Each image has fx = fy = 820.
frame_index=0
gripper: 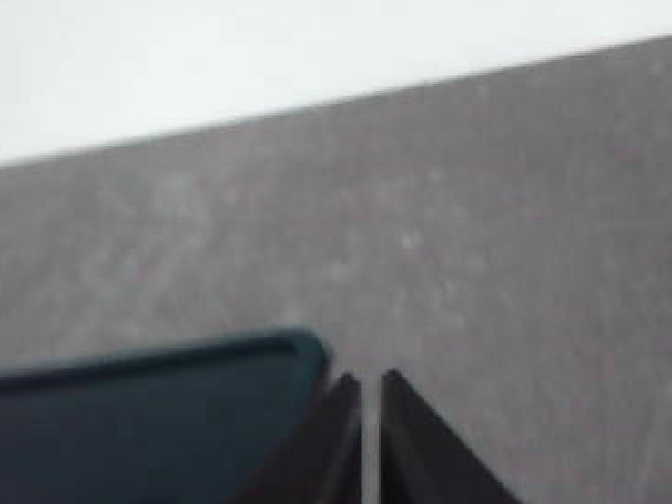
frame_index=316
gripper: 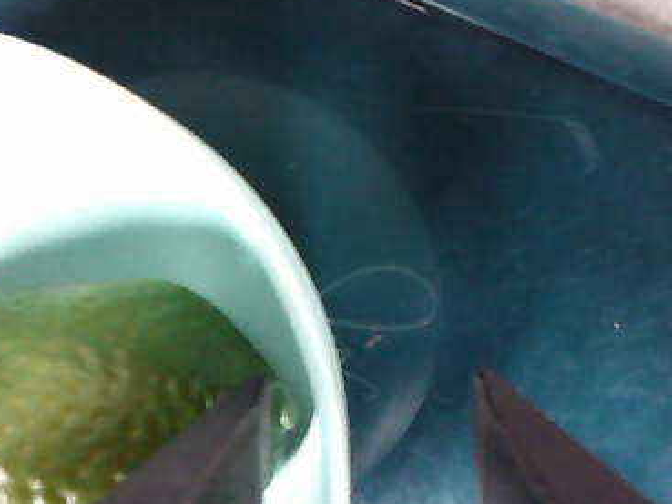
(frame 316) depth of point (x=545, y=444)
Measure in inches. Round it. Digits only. 4
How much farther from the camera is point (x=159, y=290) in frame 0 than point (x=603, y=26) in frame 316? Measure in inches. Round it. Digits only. 14
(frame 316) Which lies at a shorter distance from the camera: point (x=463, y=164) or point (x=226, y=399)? point (x=226, y=399)
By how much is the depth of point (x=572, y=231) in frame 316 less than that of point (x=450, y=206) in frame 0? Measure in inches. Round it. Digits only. 14
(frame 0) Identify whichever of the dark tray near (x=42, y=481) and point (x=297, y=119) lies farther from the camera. point (x=297, y=119)
